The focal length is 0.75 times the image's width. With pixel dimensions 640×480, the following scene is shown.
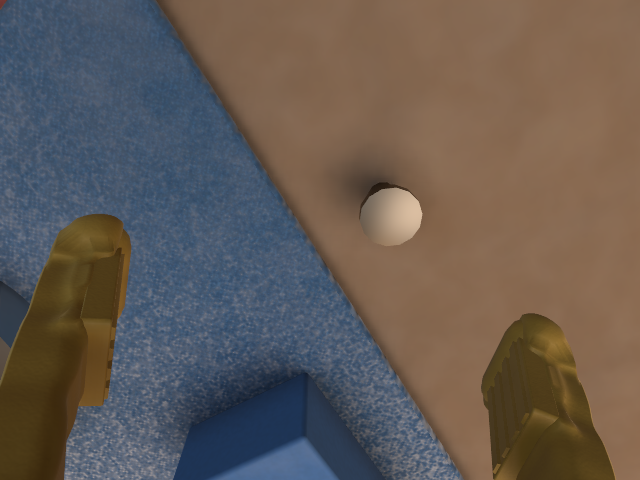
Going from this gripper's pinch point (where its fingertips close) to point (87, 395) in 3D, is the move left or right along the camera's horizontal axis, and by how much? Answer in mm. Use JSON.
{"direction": "left", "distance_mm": 46}

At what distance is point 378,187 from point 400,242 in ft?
0.140

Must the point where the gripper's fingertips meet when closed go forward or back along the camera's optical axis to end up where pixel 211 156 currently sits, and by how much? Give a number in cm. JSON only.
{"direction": "forward", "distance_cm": 22.5}

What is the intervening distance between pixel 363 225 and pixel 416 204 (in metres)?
0.039

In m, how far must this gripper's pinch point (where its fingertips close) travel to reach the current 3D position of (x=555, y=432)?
0.063

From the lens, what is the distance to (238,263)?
1.290 ft

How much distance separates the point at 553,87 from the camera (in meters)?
0.354

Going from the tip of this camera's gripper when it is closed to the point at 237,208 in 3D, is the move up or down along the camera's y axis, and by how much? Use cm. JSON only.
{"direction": "up", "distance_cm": 4.3}

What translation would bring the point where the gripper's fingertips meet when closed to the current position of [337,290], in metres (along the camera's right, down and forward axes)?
(0.015, 0.023, 0.271)

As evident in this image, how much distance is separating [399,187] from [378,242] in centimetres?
4.2

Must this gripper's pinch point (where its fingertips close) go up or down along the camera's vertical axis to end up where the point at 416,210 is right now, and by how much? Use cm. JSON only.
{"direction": "up", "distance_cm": 4.0}

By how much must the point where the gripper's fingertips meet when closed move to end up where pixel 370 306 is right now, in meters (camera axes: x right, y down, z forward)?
(0.044, 0.039, 0.291)

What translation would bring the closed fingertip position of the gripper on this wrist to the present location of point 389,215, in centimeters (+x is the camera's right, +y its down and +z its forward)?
(4.9, -3.6, 20.3)

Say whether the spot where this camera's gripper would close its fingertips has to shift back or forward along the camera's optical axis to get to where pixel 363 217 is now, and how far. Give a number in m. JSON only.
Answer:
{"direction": "forward", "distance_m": 0.207}

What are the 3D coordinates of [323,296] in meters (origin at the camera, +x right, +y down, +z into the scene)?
(0.003, 0.047, 0.405)

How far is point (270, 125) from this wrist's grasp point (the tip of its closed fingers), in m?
0.255

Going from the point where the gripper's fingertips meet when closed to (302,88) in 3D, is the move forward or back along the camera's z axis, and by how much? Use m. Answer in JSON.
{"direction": "forward", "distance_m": 0.220}

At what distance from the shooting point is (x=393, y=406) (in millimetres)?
451

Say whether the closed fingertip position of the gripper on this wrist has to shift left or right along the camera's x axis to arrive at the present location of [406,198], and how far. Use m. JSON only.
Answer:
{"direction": "right", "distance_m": 0.060}

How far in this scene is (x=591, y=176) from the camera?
1.248ft
